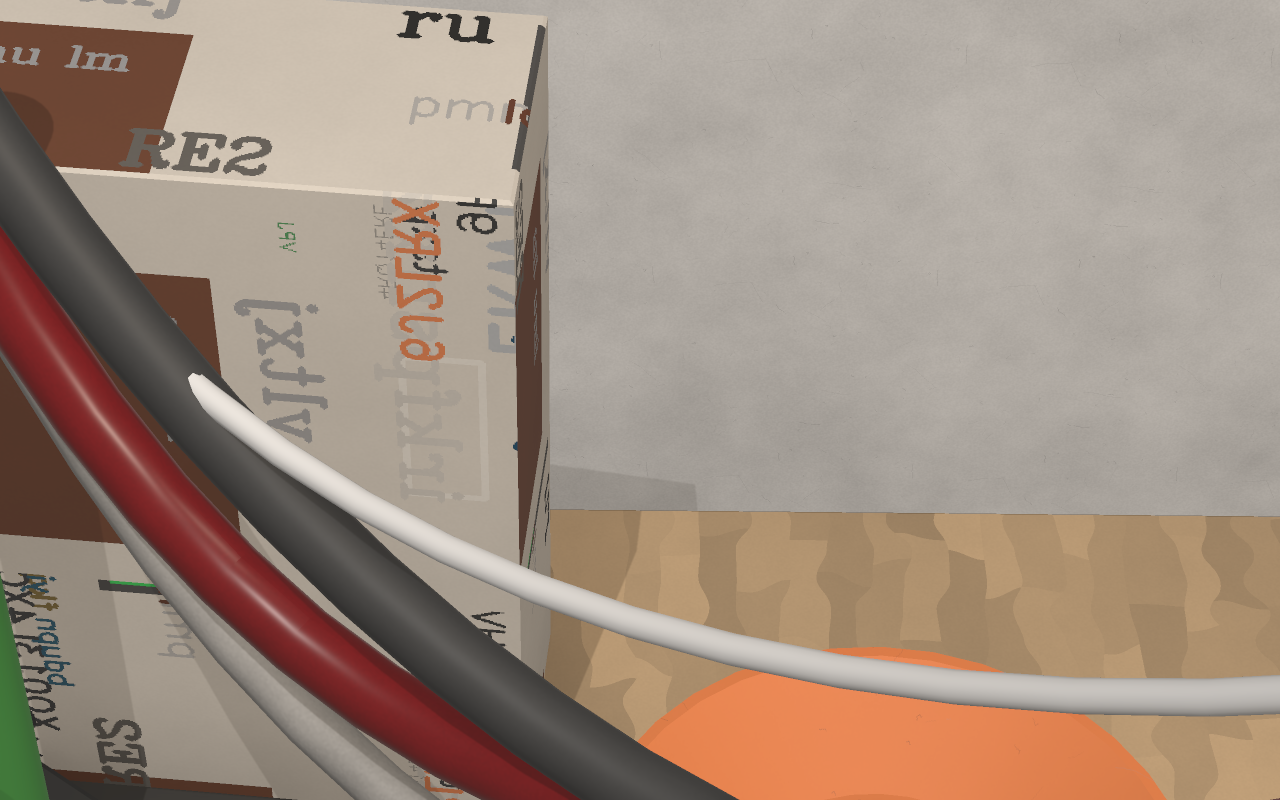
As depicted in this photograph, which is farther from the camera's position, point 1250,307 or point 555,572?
point 1250,307

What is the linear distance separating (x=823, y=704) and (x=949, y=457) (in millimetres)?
231

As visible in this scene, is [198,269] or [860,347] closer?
[198,269]

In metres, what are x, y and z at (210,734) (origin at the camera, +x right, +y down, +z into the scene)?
(-0.109, 0.085, 0.718)

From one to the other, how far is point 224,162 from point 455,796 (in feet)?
0.69

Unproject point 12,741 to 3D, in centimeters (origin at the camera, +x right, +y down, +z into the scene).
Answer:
(-13.7, 7.5, 61.7)

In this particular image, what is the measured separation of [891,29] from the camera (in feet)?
2.71

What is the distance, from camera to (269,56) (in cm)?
61.1

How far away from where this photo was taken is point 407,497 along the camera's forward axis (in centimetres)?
64.7

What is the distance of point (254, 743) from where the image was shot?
719 millimetres

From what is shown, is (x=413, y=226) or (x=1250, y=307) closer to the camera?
(x=413, y=226)

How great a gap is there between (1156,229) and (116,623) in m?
0.36

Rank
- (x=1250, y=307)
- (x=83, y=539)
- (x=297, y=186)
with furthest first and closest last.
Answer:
(x=1250, y=307), (x=83, y=539), (x=297, y=186)

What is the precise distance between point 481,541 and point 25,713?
11.0cm

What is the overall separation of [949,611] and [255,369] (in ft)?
0.81

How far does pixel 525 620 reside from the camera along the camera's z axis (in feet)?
2.26

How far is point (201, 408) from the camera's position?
47.6 cm

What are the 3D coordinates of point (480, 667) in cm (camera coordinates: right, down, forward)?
(-2.7, 4.5, 47.2)

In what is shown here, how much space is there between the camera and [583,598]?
442 mm

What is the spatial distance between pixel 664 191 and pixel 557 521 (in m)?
0.12

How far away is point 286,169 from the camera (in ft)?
1.92

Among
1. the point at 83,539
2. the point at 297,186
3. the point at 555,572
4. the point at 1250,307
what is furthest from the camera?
the point at 1250,307

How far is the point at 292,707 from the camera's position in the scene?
52.1cm
